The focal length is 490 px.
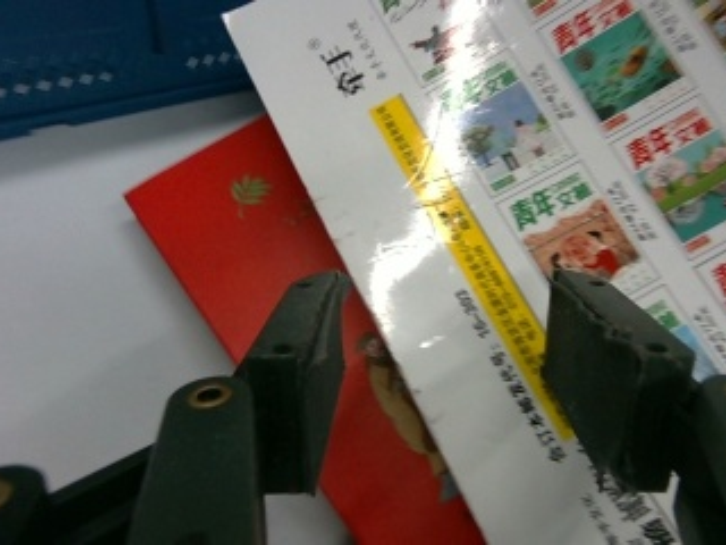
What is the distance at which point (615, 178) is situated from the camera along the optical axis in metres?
0.139

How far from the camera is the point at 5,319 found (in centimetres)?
14.3

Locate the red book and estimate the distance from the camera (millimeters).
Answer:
(232, 228), 153 millimeters

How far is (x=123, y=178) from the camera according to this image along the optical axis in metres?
0.178

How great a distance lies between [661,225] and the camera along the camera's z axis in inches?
5.29

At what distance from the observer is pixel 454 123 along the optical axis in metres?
0.149

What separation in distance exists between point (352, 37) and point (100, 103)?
3.86 inches

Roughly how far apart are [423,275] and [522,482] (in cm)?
6.0

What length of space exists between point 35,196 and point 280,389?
0.139 metres

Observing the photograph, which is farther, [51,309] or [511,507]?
[51,309]

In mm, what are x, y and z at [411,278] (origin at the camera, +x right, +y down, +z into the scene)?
(14, 2, 139)

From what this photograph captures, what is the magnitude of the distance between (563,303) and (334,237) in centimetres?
7.2

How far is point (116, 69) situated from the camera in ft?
0.597

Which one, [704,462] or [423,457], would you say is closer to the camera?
[704,462]

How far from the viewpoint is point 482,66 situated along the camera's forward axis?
0.151m

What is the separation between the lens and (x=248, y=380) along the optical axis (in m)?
0.072

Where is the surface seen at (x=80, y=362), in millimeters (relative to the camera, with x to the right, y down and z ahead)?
(-76, 24, 139)

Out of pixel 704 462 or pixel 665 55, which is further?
pixel 665 55
